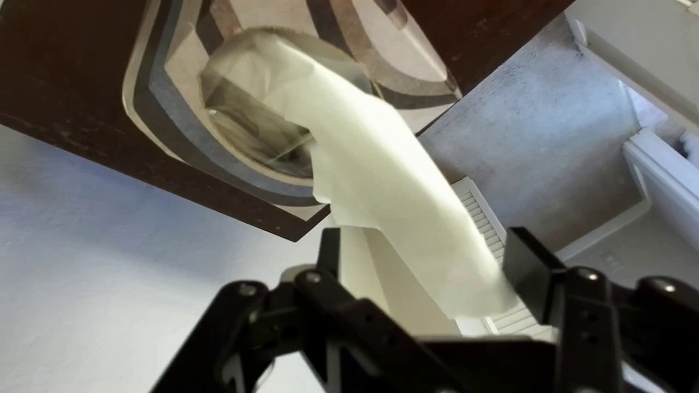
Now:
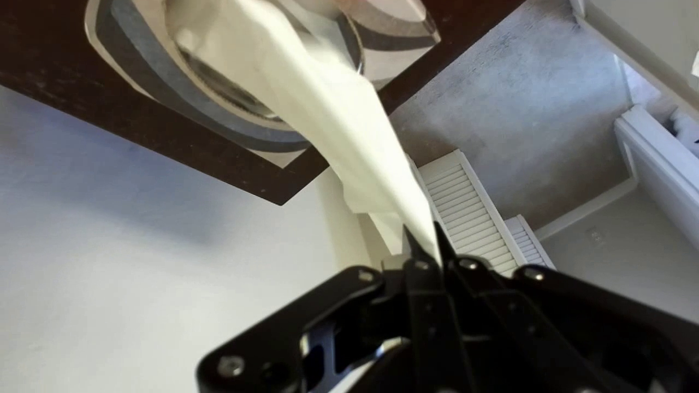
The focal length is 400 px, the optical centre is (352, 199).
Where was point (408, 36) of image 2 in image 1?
[431, 95]
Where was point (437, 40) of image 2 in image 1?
[458, 97]
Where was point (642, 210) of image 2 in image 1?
[658, 233]
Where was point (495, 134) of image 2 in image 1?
[503, 160]
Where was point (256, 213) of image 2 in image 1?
[269, 248]
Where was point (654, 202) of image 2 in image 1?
[669, 224]
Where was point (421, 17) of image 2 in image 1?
[443, 77]
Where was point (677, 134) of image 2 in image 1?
[688, 155]
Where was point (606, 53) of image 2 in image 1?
[611, 78]
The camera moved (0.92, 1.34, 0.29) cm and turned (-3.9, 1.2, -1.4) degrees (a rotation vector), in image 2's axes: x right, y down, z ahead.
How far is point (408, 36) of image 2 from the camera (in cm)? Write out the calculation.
Match in image 1: (431, 95)
Lens distortion: small
Corrected for the turn = (431, 95) rotated by (3.9, -1.2, 1.4) degrees = (427, 68)
Parallax in y = 68 - 36 = 32 px
Pixels from centre = 68 - 199 = -131 px
Depth = (focal length * move down - pixels from centre * move ahead) / parallax = (400 * 1.34 - (-131) * 0.29) / 32 = (536 - (-37.99)) / 32 = 573.99 / 32 = 17.9 cm
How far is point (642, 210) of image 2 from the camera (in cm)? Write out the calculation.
Match in image 1: (658, 233)
Lens distortion: small
Corrected for the turn = (658, 233) rotated by (3.9, -1.2, 1.4) degrees = (643, 213)
Parallax in y = 213 - 210 = 3 px, too small to triangulate
Estimated depth ~ 270.9 cm
